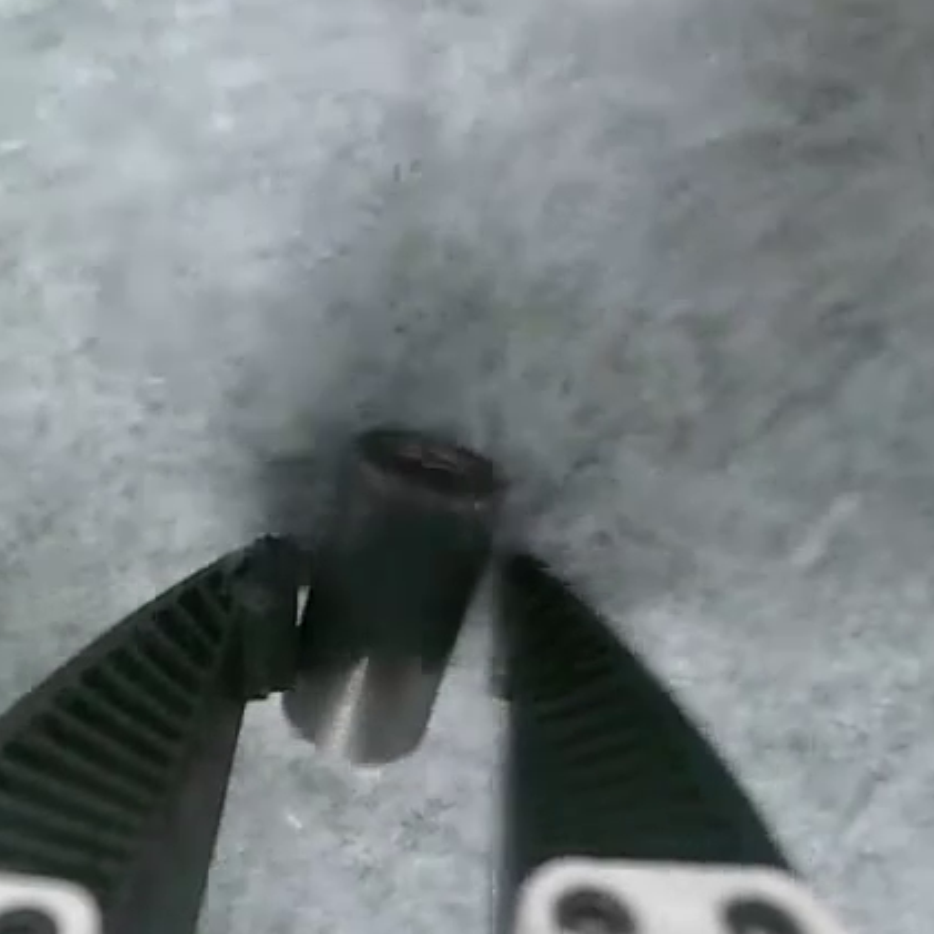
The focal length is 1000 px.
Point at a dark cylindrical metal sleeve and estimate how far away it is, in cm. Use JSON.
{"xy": [402, 557], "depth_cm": 10.3}
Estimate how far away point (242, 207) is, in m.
0.112
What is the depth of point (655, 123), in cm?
10.6
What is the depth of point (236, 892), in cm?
14.0
